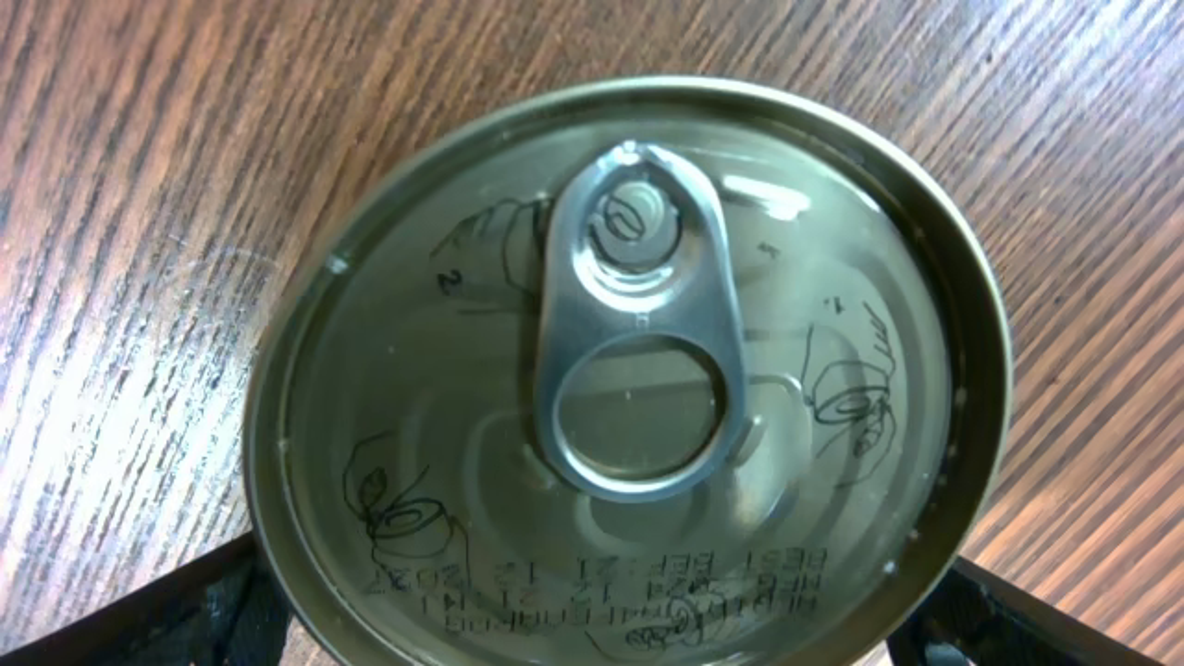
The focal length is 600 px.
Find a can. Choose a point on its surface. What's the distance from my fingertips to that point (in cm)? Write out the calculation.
Where the fingertips would meet: pixel (585, 551), depth ≈ 9.5 cm
Can: pixel (631, 396), depth ≈ 6.8 cm
Ahead = object depth − fingertip depth = 6.8 − 9.5 = -2.7 cm
Right of the fingertips ≈ 0.5 cm
Down from the fingertips ≈ -2.7 cm
Distance = √(ahead² + right² + down²) = √((-2.7)² + 0.5² + (-2.7)²) = 3.9 cm
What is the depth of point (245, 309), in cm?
8.3
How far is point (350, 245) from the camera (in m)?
0.063
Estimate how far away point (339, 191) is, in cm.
7.9
